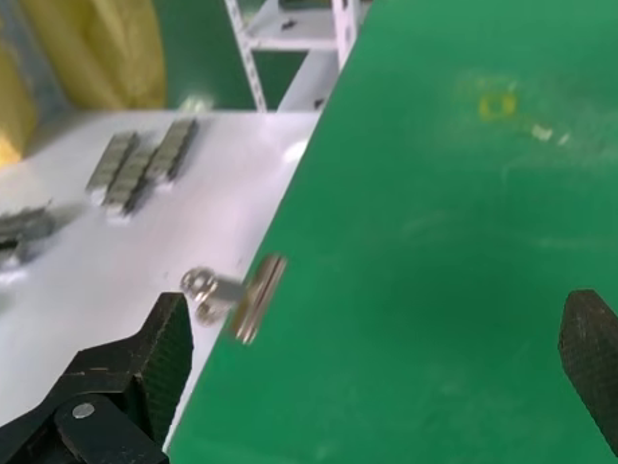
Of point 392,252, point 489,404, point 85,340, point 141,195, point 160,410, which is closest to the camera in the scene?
point 160,410

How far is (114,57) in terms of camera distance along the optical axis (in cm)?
78.1

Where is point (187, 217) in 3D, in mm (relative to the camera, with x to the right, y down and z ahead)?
(-126, -15, 619)

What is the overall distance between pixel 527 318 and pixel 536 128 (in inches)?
7.64

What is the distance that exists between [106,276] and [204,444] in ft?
0.942

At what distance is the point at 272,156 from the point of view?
0.671 m

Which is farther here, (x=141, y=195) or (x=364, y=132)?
(x=141, y=195)

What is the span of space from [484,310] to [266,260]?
156mm

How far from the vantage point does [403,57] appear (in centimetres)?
58.7

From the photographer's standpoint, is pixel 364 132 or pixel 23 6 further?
pixel 23 6

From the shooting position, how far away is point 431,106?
0.519 metres

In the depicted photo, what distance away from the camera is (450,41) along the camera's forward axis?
0.595m

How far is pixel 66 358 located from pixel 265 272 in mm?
206

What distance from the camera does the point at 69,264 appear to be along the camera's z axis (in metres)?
0.590

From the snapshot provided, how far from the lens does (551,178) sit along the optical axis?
0.434 meters

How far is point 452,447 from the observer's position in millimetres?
302

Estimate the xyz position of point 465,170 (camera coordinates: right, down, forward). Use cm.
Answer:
(12.2, -4.8, 45.6)

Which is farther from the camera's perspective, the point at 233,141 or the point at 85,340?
the point at 233,141

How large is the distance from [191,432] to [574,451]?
210mm

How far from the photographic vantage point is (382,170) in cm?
47.0

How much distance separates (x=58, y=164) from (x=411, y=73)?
43.4 cm

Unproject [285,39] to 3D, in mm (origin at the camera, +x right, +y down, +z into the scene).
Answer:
(-57, -480, 1502)

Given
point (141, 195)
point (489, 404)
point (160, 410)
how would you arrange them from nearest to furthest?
point (160, 410), point (489, 404), point (141, 195)
